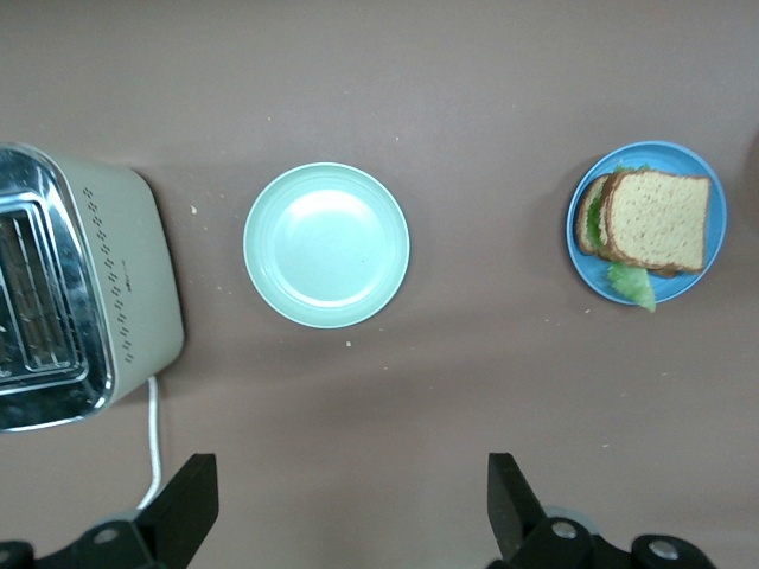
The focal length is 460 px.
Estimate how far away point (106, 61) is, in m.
0.531
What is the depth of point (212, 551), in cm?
62.9
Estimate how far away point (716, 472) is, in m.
0.634
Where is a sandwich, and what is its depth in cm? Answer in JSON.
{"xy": [642, 218], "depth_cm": 51.3}
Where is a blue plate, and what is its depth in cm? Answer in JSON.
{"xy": [665, 157], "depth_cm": 56.5}
